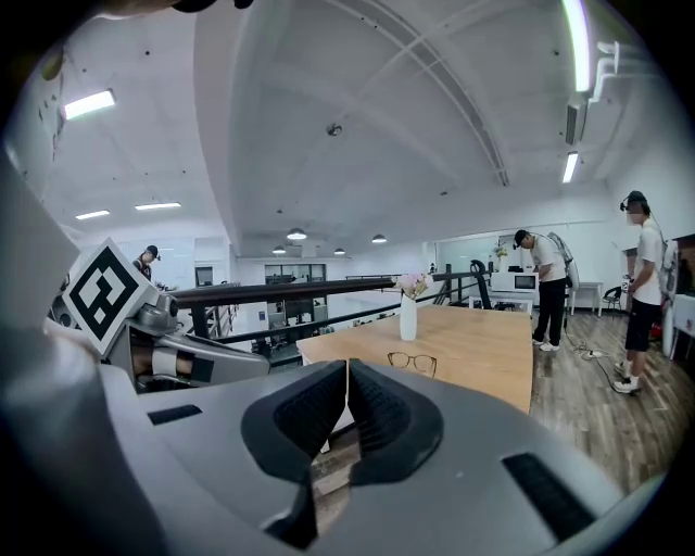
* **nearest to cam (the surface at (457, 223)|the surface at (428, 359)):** the surface at (428, 359)
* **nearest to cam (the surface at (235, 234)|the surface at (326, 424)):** the surface at (326, 424)
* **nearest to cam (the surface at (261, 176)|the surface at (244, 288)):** the surface at (244, 288)
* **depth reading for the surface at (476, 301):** 1.75 meters
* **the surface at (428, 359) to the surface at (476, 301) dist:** 1.84 meters
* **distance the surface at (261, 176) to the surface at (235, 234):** 1.41 meters
